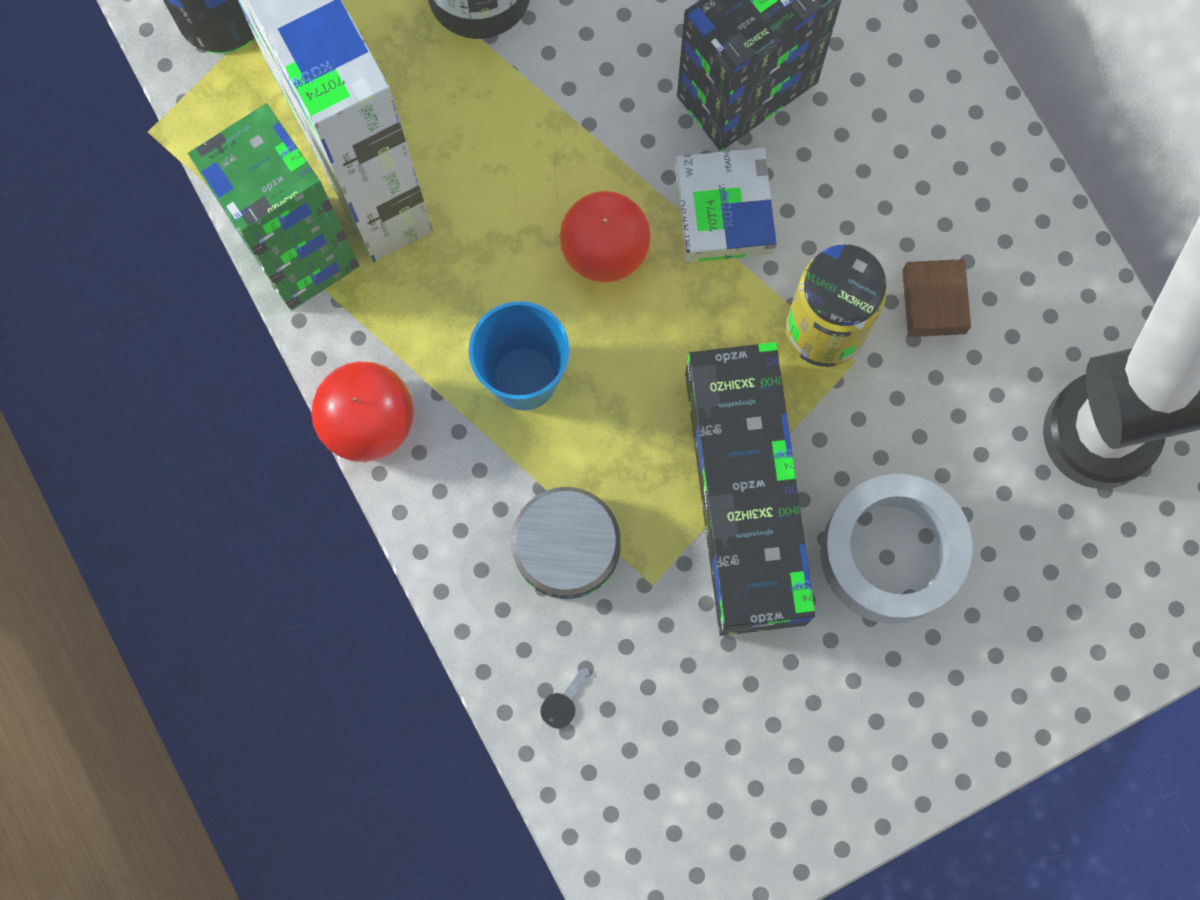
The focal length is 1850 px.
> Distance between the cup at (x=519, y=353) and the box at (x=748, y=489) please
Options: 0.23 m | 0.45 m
0.23 m
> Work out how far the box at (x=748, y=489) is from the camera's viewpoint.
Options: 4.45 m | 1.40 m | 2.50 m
1.40 m
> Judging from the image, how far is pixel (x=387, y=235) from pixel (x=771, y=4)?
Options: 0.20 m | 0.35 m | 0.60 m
0.35 m
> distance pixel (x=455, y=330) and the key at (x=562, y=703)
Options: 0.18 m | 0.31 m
0.31 m
